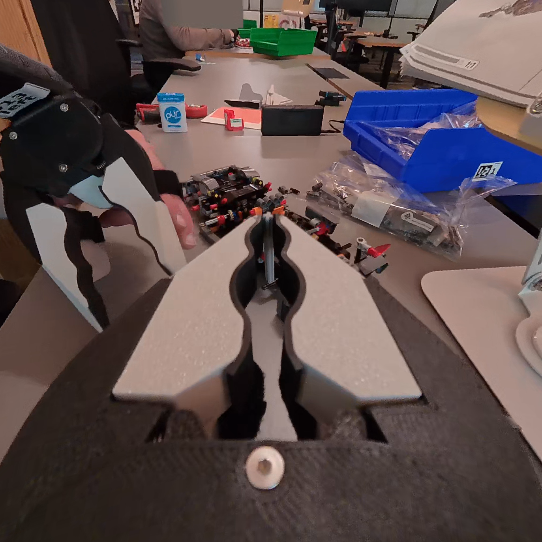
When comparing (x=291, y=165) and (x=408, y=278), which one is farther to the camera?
(x=291, y=165)

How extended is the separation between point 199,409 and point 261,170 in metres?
0.498

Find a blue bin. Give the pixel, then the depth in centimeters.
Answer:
(443, 148), 42.5 centimeters

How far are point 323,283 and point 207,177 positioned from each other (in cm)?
34.1

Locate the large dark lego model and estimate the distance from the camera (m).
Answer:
(226, 193), 0.375 m

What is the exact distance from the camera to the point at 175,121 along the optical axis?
0.636 m

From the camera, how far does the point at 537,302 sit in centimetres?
31.0

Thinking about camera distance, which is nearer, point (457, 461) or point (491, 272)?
point (457, 461)

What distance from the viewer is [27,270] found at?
0.670 m

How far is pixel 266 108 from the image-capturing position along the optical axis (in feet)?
2.015

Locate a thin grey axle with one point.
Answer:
[269,254]

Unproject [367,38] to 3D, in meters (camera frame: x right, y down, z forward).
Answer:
(1.154, -2.792, 3.588)

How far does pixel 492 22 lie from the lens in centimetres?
26.4

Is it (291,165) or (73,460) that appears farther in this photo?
(291,165)

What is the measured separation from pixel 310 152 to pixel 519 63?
376 millimetres

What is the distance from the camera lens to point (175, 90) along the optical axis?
3.113 ft

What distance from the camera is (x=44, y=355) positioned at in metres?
0.254

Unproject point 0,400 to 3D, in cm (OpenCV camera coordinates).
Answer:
(-18.8, 8.8, 22.8)

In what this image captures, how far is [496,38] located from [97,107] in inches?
13.02

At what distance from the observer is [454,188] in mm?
491
